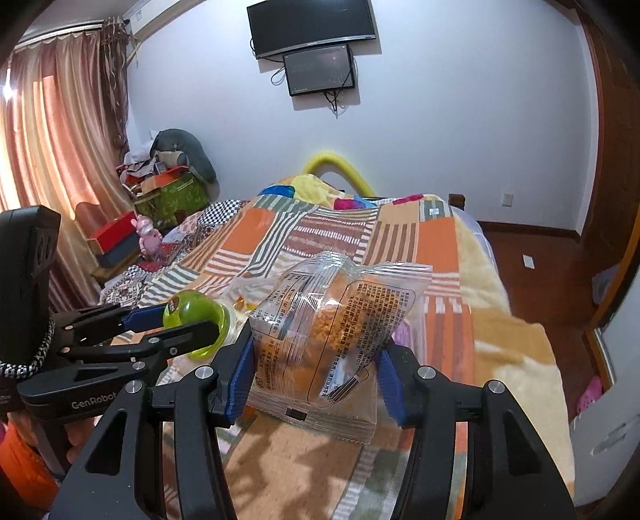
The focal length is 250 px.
**Compare the depth of the point at 152,392 and the point at 461,93. Which is farther?**
the point at 461,93

**Please tell me whether the point at 205,211 or the point at 383,286 is farther from the camera.**
the point at 205,211

**Find the difference in distance from the camera, the point at 324,177 versus the point at 289,395. Use m.**
1.438 m

**What depth does the camera see the point at 520,223 at (m)?**
1.305 m

